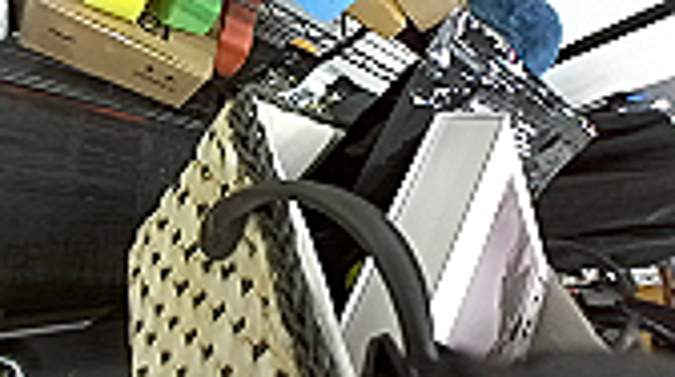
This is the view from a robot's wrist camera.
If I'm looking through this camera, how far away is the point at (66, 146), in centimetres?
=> It's 77.9 centimetres away.
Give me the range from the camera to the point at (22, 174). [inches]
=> It's 28.1 inches away.
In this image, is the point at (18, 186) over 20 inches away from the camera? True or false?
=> True
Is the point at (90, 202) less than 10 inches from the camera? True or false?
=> False
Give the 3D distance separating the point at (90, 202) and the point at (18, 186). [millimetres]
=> roughly 125 millimetres
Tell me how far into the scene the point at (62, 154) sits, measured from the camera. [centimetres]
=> I'd estimate 77.1 centimetres.
